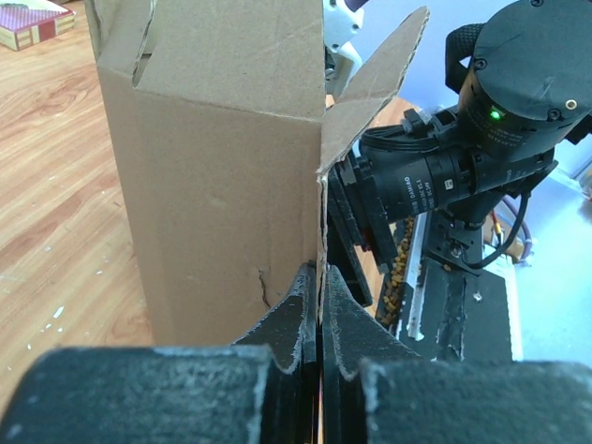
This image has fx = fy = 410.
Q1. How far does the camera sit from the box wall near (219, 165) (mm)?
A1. about 151 mm

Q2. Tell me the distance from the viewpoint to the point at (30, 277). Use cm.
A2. about 28.5 cm

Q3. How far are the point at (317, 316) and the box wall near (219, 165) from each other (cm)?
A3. about 7.7 cm

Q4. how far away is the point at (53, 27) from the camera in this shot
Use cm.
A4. about 48.0 cm

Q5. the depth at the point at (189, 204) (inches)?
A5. about 6.6 in

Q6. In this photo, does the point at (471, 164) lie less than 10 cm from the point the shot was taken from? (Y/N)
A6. N

